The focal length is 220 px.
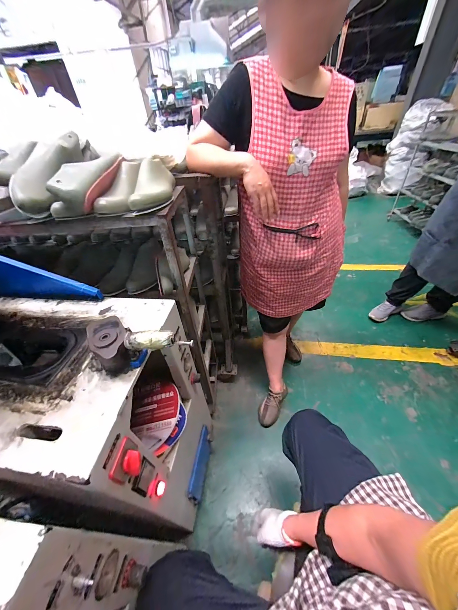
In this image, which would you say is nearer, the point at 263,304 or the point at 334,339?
the point at 263,304

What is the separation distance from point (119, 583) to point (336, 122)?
49.36 inches

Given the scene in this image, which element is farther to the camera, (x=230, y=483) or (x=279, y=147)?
(x=230, y=483)

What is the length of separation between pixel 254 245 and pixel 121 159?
1.648ft

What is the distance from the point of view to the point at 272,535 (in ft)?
1.660

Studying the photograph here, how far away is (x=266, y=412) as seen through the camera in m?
1.180

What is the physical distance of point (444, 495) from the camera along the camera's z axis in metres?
0.919

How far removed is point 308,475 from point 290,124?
3.185 ft

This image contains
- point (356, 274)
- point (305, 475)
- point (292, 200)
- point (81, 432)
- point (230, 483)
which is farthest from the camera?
point (356, 274)

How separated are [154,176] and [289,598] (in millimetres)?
935

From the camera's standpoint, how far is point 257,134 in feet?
2.196

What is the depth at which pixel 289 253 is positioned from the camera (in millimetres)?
830

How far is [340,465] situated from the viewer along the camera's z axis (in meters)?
0.566

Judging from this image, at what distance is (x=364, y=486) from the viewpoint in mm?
476

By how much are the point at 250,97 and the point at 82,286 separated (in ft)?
2.342

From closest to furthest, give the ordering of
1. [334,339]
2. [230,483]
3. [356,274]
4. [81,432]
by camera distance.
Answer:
[81,432] < [230,483] < [334,339] < [356,274]

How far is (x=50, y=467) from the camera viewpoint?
33.1 centimetres

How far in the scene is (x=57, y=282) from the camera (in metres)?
0.610

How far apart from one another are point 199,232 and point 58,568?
0.856 metres

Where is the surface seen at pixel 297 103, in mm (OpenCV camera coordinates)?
(201, -593, 658)

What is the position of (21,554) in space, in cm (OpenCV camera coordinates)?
(-24.5, 29.5, 26.5)

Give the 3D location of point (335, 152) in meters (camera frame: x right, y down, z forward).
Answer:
(0.332, -0.474, 0.697)

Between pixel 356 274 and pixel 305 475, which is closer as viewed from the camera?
pixel 305 475
